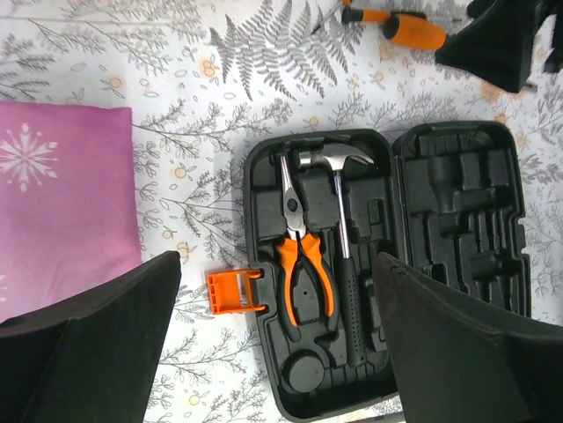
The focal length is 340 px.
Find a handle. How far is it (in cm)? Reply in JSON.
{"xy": [347, 277], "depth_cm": 31.8}
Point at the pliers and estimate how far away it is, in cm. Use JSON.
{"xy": [297, 238], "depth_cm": 30.1}
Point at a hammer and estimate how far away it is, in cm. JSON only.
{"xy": [332, 156], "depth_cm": 30.9}
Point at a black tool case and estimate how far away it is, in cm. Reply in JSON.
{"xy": [436, 203], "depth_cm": 35.3}
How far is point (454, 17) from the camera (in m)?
0.38
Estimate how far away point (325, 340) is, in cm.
31.7
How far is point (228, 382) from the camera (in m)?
0.31
